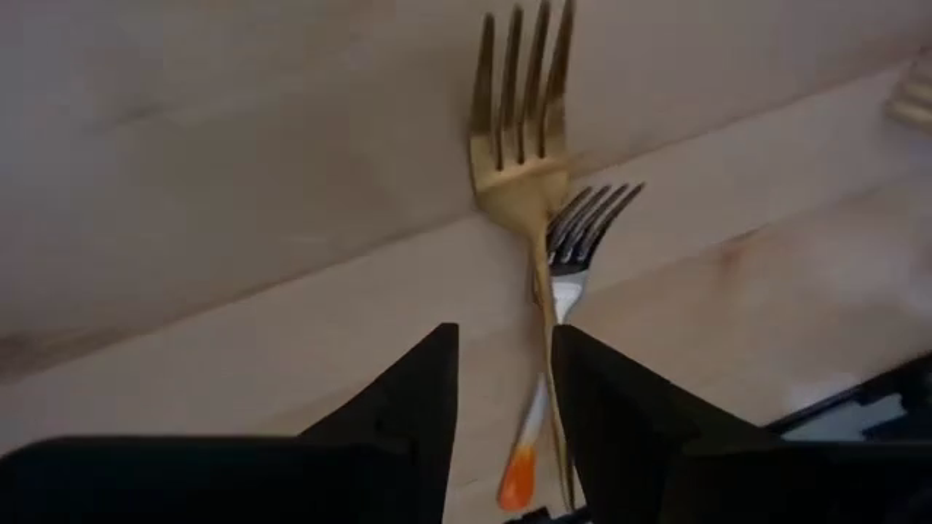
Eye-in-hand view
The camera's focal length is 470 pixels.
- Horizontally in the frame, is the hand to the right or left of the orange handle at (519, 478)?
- left
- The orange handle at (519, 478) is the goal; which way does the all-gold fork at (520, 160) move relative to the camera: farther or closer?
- farther
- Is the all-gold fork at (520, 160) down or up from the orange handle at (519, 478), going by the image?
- up
